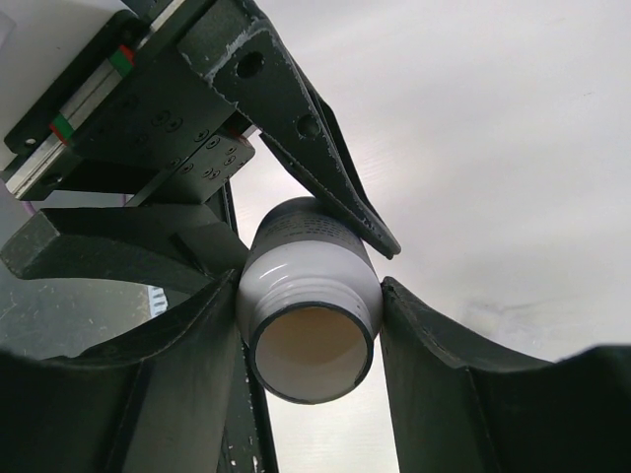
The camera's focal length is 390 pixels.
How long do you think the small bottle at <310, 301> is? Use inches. Approx. 2.6 inches.
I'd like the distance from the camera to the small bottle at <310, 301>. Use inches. Approx. 4.2 inches.
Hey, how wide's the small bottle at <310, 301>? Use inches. Approx. 1.9 inches.
